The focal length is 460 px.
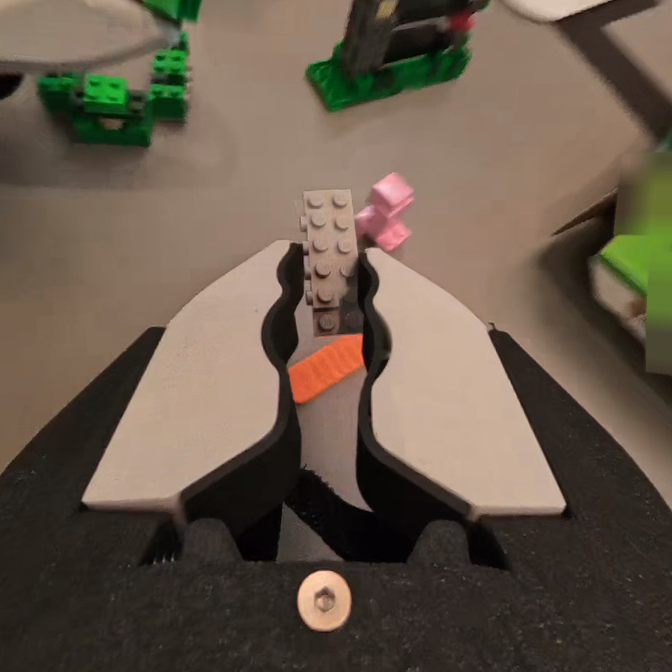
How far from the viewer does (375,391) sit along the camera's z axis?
0.08 m

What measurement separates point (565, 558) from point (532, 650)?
0.01 metres

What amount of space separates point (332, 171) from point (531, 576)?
21.3 centimetres

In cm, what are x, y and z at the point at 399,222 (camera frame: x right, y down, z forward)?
(3.3, -6.1, 23.4)

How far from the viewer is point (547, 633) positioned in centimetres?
5.1

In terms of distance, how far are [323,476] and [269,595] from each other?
0.460ft

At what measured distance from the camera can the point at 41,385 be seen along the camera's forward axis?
0.18 m

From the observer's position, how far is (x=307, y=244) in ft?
0.46

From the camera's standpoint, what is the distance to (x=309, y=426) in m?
0.20

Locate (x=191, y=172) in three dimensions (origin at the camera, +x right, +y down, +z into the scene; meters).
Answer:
(-0.072, -0.082, 0.218)

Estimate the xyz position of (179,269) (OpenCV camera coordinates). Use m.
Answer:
(-0.071, -0.031, 0.202)

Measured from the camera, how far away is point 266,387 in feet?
0.27

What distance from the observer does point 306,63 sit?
254mm

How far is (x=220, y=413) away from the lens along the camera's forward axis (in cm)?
7.7

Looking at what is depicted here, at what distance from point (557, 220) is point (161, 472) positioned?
0.26m

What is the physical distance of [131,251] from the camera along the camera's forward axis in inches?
7.87
